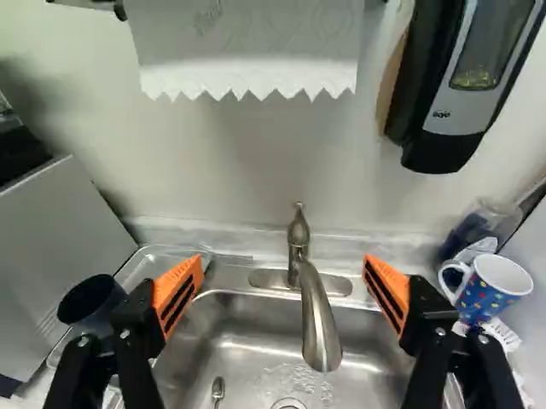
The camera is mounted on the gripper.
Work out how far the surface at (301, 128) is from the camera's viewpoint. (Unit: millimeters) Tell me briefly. The distance between the lens and the surface at (301, 128) is 388 millimeters.
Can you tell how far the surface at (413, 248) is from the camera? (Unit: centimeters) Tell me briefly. The depth of the surface at (413, 248) is 50.2 centimeters.
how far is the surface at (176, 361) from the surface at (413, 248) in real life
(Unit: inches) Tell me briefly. Measured point to point, the surface at (413, 248) and the surface at (176, 361) are 24.5 inches apart.
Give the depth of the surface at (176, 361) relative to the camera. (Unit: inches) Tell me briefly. Seen from the camera, the surface at (176, 361) lies at a depth of 18.2 inches.
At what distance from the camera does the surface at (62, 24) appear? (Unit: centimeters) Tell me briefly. The surface at (62, 24) appears at a camera distance of 32.8 centimeters.
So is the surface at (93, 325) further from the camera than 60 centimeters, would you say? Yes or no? No.
